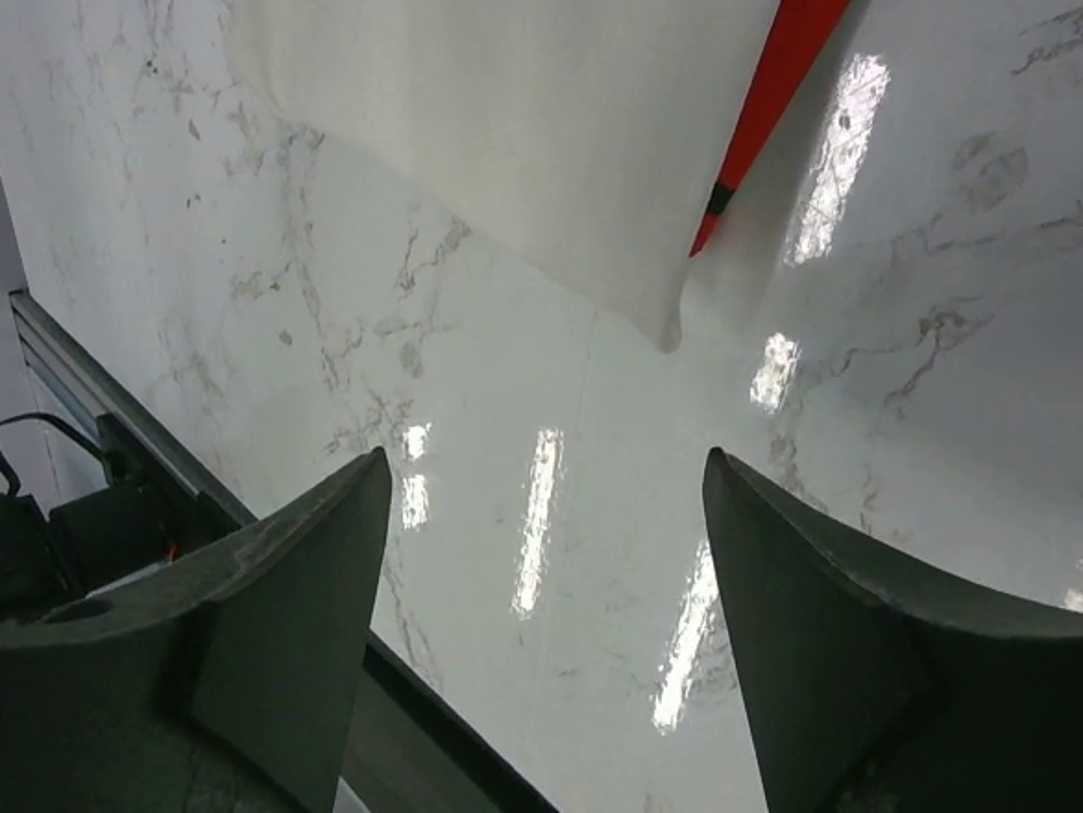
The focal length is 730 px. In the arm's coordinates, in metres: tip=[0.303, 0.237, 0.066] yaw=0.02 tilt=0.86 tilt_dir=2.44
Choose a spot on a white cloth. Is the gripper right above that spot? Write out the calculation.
White cloth: at (551, 74)
Where the gripper would land: (690, 393)
Gap right in the image ≈ -0.021 m
Gap up in the image ≈ 0.077 m
Image right, in the arm's axes = (cos(yaw), sin(yaw)) = (cos(0.02), sin(0.02)) = (1.000, 0.020)
Image up, in the arm's axes = (-sin(yaw), cos(yaw)) = (-0.020, 1.000)
Move = gap right * image right + gap up * image up = -0.021 * (1.000, 0.020) + 0.077 * (-0.020, 1.000) = (-0.023, 0.077) m
Goal = tip + move = (0.303, 0.237) + (-0.023, 0.077) = (0.280, 0.314) m
Distance to move = sqrt((-0.023)^2 + 0.077^2) = 0.080 m
Lined up (within 0.02 m)? 0.080 >= 0.02, so no
